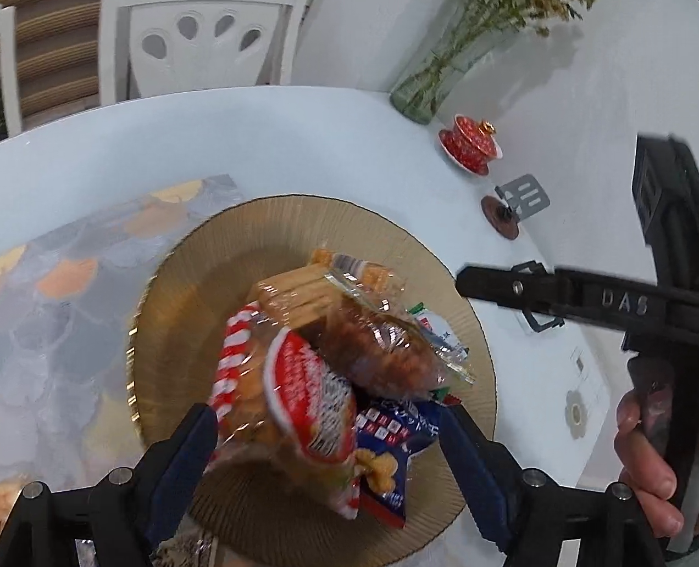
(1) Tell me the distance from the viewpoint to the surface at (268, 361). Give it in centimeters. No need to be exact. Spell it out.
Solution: Sixteen centimetres
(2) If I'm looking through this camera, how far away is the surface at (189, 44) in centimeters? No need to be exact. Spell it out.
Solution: Forty-one centimetres
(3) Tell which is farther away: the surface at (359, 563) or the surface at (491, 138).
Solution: The surface at (491, 138)
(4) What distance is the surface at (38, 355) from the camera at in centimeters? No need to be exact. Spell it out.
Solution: Seventeen centimetres
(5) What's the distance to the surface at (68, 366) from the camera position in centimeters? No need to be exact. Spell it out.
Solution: Eighteen centimetres
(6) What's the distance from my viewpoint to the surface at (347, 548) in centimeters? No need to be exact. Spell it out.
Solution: Sixteen centimetres
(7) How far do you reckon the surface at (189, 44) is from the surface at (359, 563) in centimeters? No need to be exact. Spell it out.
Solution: Sixty-eight centimetres
